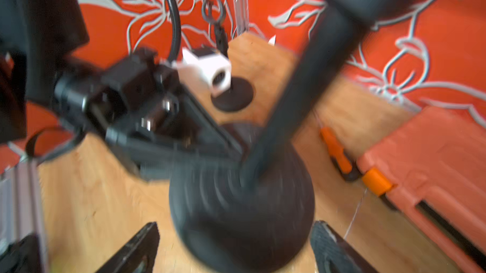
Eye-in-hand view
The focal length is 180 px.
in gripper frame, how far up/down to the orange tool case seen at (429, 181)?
9.2 cm down
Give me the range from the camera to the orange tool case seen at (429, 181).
26.1 cm
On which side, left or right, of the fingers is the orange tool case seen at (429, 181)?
right
